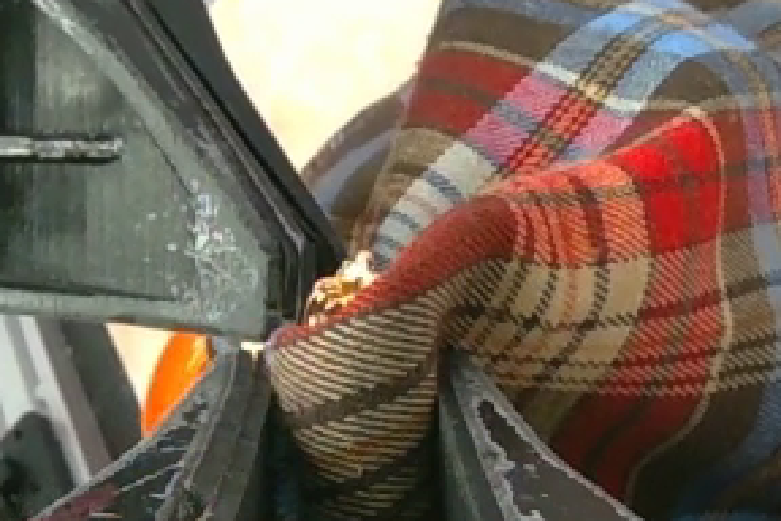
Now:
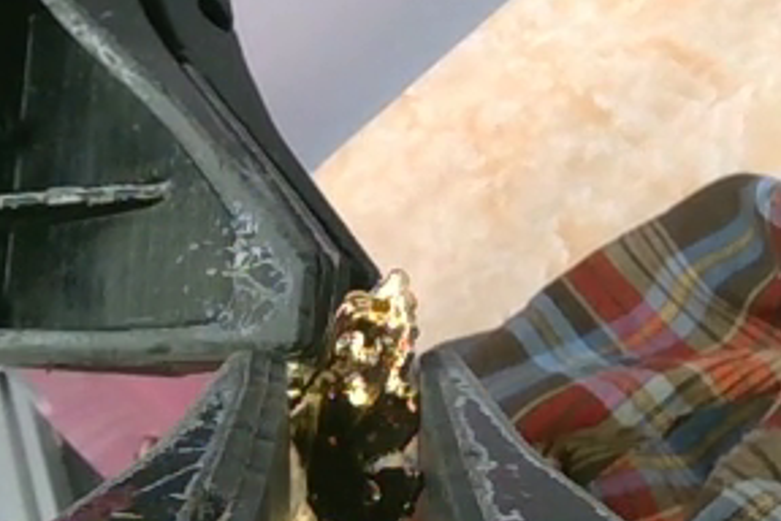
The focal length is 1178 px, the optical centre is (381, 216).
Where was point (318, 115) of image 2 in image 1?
out of view
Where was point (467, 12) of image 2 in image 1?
out of view
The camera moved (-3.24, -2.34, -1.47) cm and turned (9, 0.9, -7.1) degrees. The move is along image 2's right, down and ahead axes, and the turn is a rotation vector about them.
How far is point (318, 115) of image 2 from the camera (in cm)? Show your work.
Same point in image 1: out of view, so can't triangulate
Estimated depth: about 78.5 cm
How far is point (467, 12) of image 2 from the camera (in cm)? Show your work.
Same point in image 1: out of view, so can't triangulate
Estimated depth: about 79.3 cm
